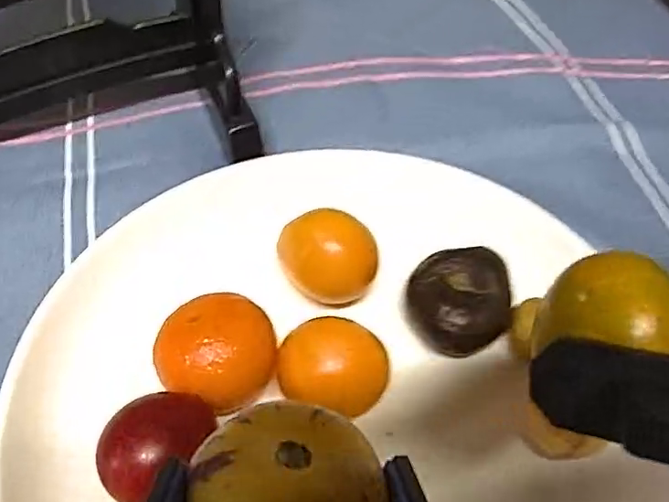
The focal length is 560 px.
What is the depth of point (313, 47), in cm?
31.7
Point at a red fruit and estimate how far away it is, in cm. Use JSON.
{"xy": [150, 447], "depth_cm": 16.0}
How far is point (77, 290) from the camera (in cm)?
20.6
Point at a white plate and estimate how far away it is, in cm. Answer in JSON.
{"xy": [47, 476], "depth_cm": 18.0}
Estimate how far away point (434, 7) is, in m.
0.335
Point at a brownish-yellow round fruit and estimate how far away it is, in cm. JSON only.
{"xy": [288, 496], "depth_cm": 10.5}
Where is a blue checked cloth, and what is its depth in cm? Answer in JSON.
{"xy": [467, 46], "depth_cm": 31.3}
